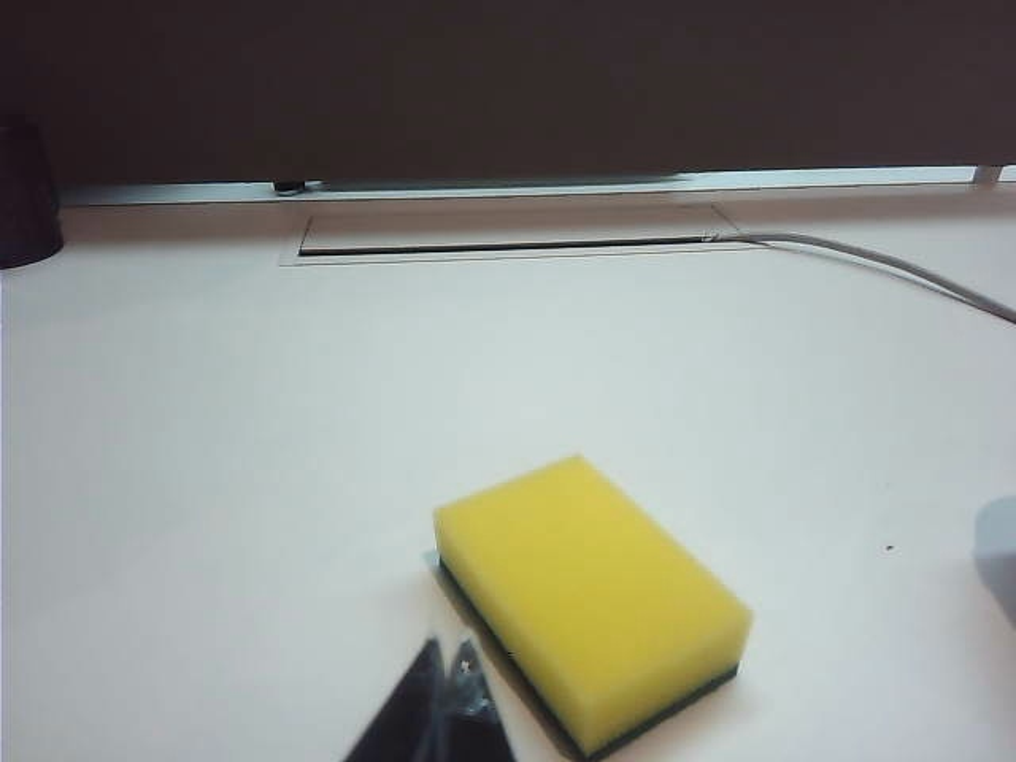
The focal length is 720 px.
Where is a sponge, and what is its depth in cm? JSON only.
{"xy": [608, 615], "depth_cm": 24.2}
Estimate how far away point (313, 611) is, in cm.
28.1
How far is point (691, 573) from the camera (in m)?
0.26
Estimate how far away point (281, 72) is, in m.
0.61
